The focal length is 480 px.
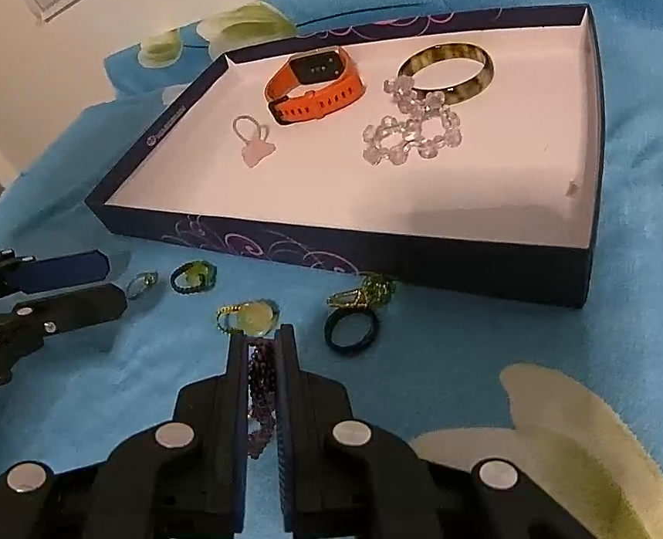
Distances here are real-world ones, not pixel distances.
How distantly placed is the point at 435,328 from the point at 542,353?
4.2 cm

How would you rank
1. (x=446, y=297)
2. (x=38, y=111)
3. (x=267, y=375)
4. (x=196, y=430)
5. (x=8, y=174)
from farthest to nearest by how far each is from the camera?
(x=8, y=174) > (x=38, y=111) > (x=446, y=297) > (x=267, y=375) > (x=196, y=430)

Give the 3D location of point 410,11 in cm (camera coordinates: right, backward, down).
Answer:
(6.9, -33.3, -20.0)

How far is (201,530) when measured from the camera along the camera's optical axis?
0.068 meters

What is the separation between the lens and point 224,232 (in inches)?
8.76

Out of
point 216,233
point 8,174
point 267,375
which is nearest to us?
point 267,375

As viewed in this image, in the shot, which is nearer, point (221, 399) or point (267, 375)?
point (221, 399)

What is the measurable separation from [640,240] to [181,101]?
12.90 inches

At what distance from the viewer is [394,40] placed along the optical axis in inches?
11.71

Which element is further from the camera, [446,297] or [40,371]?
[40,371]

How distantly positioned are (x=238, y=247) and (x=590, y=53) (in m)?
0.230

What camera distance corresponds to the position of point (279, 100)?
29.2 cm

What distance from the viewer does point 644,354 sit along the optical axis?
0.435 feet

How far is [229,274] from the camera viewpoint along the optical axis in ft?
0.768

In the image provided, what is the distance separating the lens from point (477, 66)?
26.6cm

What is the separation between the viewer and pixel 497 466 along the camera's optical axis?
0.246 ft

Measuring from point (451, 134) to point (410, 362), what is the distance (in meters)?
0.126

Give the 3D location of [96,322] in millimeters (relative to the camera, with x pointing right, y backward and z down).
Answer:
(-110, -203, 27)

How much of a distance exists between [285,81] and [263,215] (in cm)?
13.1

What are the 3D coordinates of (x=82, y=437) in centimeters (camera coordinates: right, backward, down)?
(-11.5, -19.5, 8.4)

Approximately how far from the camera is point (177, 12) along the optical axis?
0.463m

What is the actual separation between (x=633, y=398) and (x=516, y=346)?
0.154ft

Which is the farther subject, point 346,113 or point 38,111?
point 38,111
